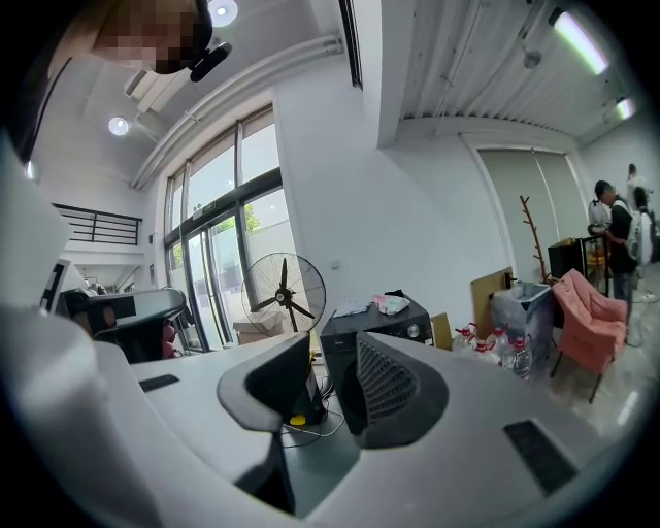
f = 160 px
Depth of point (230,273) from the viewer? -> 2.55 m.
Depth of point (349,317) from the viewer? -> 1.13 m.
Depth of point (442,293) from the viewer? -> 1.59 m.
Depth of point (251,162) from the viewer? -> 2.51 m.
Depth of point (351,133) from the viewer? -> 1.76 m.
Depth of point (249,177) from the viewer? -> 2.49 m.
Tell me the distance from the viewpoint to point (300,274). -> 1.69 m.
